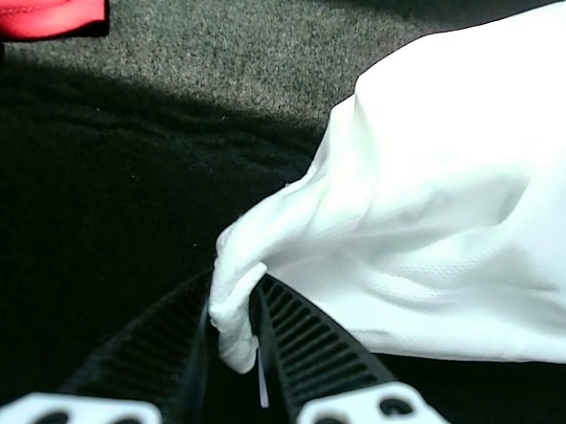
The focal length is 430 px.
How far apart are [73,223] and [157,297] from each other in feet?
0.15

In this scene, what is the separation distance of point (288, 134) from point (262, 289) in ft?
0.27

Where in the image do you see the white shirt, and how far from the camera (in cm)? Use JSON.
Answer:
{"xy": [439, 223], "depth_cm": 14.6}

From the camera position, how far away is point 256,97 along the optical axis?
0.18m

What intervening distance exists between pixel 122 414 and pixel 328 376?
0.127 feet

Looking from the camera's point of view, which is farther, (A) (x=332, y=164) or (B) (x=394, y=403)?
(A) (x=332, y=164)

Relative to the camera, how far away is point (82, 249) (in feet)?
0.57

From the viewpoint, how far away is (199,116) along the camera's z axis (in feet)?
0.60

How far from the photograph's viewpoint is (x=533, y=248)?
145mm

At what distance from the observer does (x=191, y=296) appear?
0.12 m

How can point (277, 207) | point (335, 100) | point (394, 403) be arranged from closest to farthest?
point (394, 403)
point (277, 207)
point (335, 100)

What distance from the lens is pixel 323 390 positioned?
84 mm

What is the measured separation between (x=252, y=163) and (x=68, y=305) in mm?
92

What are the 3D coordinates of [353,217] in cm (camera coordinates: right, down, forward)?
(2.2, 0.2, 13.4)

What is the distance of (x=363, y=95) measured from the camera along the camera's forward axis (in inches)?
5.82

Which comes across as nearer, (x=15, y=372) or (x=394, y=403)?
(x=394, y=403)

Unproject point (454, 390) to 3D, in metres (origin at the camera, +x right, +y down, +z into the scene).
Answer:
(0.066, 0.069, 0.172)

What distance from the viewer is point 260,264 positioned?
0.13 meters
